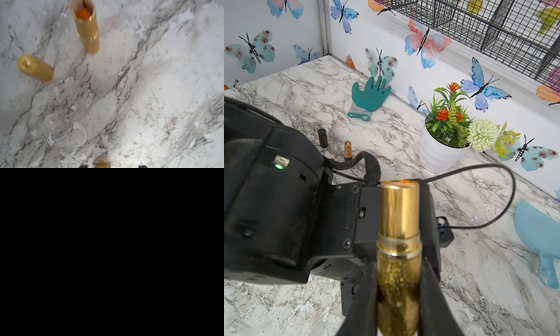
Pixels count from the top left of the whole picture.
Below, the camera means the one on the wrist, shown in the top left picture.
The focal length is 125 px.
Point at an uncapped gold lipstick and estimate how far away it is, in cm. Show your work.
Pixel: (86, 24)
Endpoints: (76, 27), (96, 22)
Apparent span = sqrt((96 - 76)^2 + (27 - 22)^2) = 21 px
Real span ≈ 1.6 cm
Depth = focal length * real span / apparent span = 125 * 1.6 / 21 = 9.5 cm
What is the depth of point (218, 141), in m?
0.15
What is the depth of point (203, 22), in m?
0.15
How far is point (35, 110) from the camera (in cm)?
13.6
